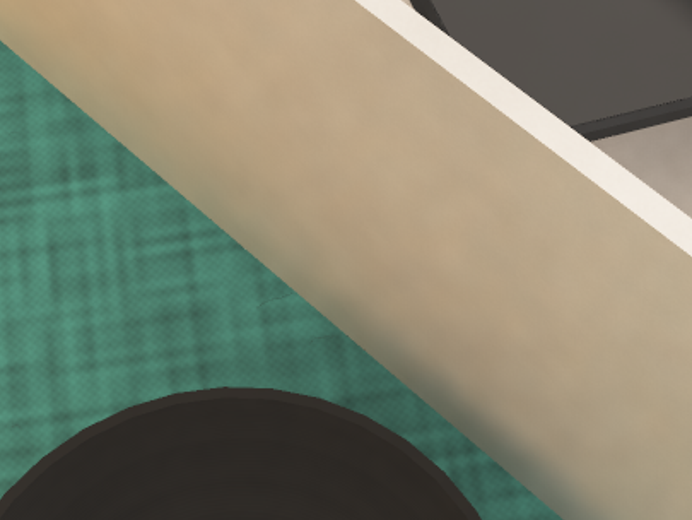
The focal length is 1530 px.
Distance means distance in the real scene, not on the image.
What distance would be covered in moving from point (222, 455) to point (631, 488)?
11.0 cm

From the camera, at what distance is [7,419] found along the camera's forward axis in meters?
0.433

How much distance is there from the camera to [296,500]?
410 mm

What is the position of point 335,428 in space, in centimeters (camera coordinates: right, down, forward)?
(-0.3, 4.4, 40.0)

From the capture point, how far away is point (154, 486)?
0.408 metres

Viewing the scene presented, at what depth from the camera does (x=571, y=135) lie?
274 mm

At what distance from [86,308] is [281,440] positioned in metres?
0.079

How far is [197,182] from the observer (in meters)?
0.443

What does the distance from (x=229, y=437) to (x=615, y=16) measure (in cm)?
15.4

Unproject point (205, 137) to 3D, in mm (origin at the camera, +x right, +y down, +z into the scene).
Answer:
(-37, -32, 408)

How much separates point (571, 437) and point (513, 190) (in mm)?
94

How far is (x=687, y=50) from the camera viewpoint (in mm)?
414

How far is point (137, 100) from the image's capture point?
0.429 metres

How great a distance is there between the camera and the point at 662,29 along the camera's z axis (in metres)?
0.416
